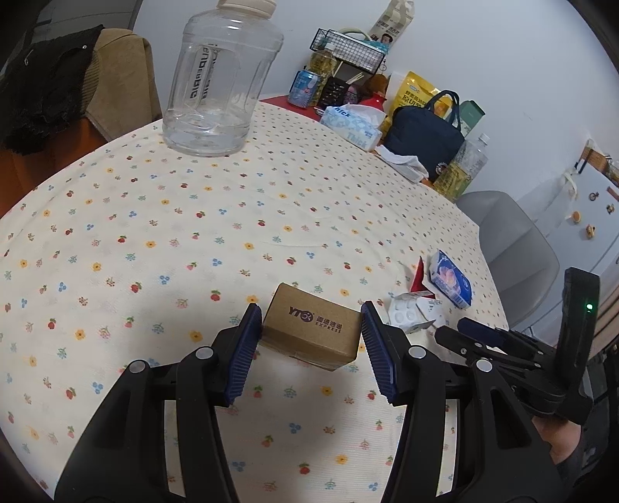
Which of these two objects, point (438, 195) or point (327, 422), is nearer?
point (327, 422)

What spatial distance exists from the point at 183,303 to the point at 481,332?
268mm

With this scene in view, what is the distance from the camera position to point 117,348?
3.77 inches

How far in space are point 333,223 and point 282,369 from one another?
0.171m

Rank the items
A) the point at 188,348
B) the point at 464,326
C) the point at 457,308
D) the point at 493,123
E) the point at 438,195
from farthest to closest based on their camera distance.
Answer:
the point at 493,123 > the point at 438,195 > the point at 457,308 > the point at 464,326 > the point at 188,348

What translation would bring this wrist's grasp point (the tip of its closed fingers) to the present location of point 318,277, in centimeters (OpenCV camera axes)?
(0.8, -1.0, 7.0)

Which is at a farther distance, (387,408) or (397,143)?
(397,143)

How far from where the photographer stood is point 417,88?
0.615 metres

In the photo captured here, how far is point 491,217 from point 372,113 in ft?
1.809

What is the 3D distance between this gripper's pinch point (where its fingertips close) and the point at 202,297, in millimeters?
73

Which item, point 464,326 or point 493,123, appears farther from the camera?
point 493,123

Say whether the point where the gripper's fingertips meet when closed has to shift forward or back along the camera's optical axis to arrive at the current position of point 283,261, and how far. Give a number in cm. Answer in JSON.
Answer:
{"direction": "forward", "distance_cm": 6.6}

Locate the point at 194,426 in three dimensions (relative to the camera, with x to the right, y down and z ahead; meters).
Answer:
(-0.029, 0.045, 0.042)

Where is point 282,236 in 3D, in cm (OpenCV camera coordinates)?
(-2.4, -1.0, 21.6)

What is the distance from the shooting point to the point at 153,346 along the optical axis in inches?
4.29

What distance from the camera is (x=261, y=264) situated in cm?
18.5

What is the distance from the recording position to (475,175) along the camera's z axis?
0.522 meters

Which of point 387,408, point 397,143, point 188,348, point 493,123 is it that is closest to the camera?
point 188,348

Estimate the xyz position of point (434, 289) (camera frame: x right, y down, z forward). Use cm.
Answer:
(15.3, 5.1, 26.0)

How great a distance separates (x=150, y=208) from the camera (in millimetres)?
171

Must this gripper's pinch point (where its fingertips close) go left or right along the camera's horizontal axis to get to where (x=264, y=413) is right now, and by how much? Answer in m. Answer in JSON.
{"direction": "left", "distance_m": 0.026}

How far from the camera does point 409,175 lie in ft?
1.824

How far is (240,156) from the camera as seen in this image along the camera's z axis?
0.283 m

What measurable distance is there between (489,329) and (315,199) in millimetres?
249

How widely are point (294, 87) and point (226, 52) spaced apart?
0.462 metres

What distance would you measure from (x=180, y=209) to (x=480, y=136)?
70.6 centimetres

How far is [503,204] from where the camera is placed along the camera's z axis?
2.053 ft
